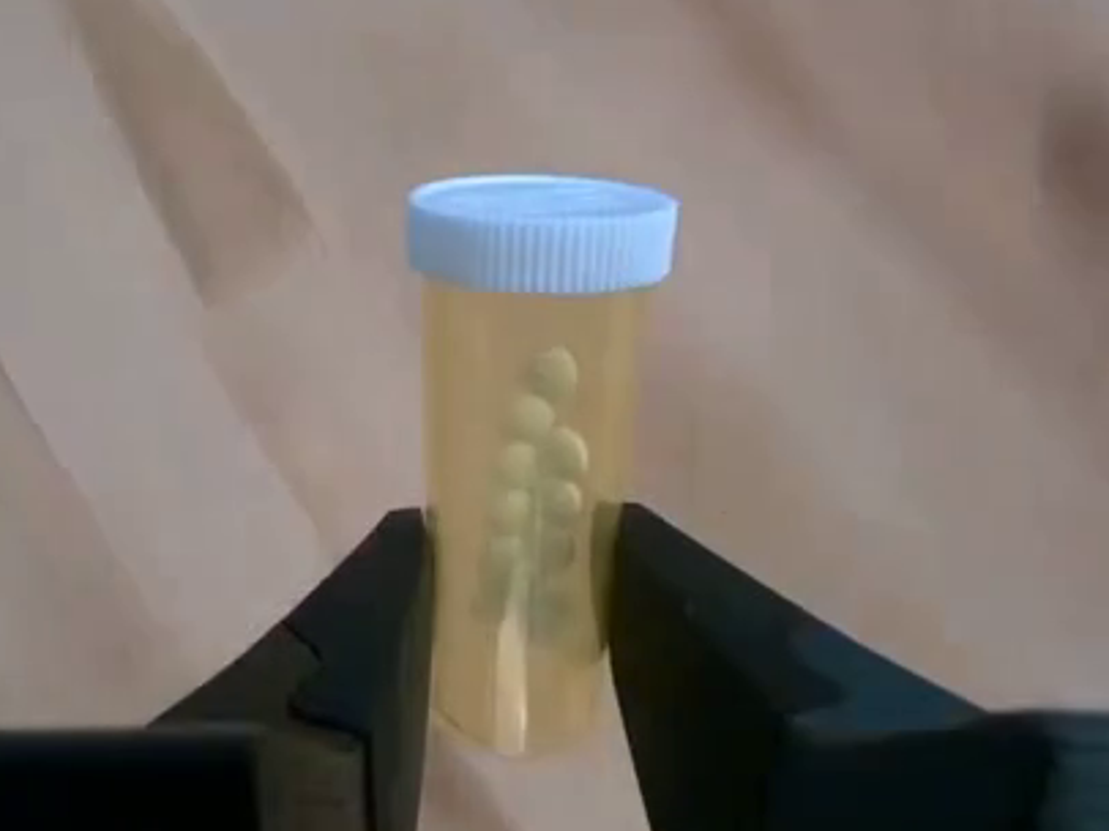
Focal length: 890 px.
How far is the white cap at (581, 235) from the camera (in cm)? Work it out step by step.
Physical size: about 2.6 cm
Endpoints: (408, 235), (676, 235)
Size in pixels = 676 - 408 = 268 px
Distance from the camera = focal length * physical size / size in pixels = 890 * 2.6 / 268 = 8.6 cm
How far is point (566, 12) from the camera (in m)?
0.16
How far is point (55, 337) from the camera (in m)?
0.19
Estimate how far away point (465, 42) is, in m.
0.17
